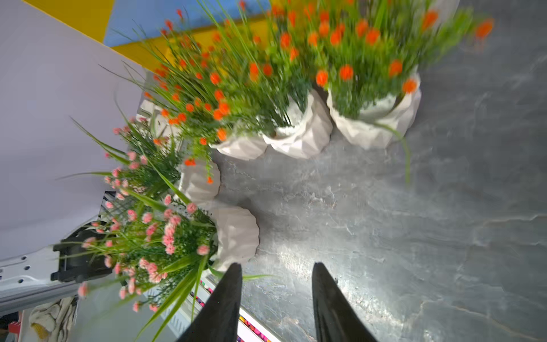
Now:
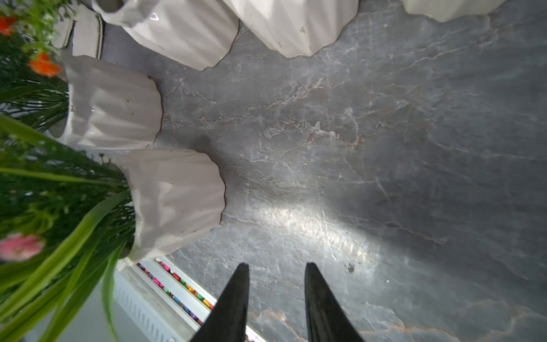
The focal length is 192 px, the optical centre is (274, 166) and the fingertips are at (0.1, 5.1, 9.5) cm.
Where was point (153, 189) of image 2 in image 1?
[226, 229]
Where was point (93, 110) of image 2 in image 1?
[189, 185]
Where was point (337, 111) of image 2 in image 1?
[323, 187]
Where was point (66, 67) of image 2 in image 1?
[182, 164]
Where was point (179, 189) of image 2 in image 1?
[237, 230]
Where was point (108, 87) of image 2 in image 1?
[197, 172]
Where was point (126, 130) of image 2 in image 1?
[202, 195]
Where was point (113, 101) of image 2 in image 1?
[199, 179]
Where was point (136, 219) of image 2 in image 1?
[218, 245]
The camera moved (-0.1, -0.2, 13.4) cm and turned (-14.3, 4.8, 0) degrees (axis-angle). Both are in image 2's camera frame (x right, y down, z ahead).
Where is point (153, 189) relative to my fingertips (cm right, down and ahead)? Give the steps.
In image 1: (226, 229)
Lens distortion: small
Corrected for the turn = (226, 229) rotated by (14.3, -4.8, 0) degrees = (211, 180)
Shift in x = 211 − 153 = 58 px
Pixels from centre = 211 − 274 = -63 px
Depth = (focal length × move right − pixels from centre × move ahead) ÷ shift = (192 × (-0.1) − (-63) × 13.4) ÷ 58 = (-19.2 − (-844.2)) ÷ 58 = 825 ÷ 58 = 14.2 cm
Right of the camera = (x − centre x) × depth ÷ focal length = (153 − 274) × 14.2 ÷ 192 = -8.9 cm
Down from the camera = (y − centre y) × depth ÷ focal length = (189 − 166) × 14.2 ÷ 192 = 1.7 cm
Offset = (right, down, depth) − fingertips = (-8.9, 1.7, 14.2) − (0.1, 5.1, 9.5) = (-9.0, -3.4, 4.7) cm
Between the fingers? no
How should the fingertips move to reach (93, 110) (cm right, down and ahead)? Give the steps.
In image 1: (189, 185)
Lens distortion: small
Corrected for the turn = (189, 185) rotated by (14.3, -4.8, 0) degrees = (168, 137)
Shift in x = 168 − 93 = 75 px
Pixels from centre = 168 − 274 = -106 px
Depth = (focal length × move right − pixels from centre × move ahead) ÷ shift = (192 × (-0.1) − (-106) × 13.4) ÷ 75 = (-19.2 − (-1420.4)) ÷ 75 = 1401.2 ÷ 75 = 18.7 cm
Right of the camera ≈ -17.7 cm
Down from the camera ≈ -5.0 cm
Offset = (right, down, depth) − fingertips = (-17.7, -5.0, 18.7) − (0.1, 5.1, 9.5) = (-17.8, -10.1, 9.2) cm
Between the fingers? no
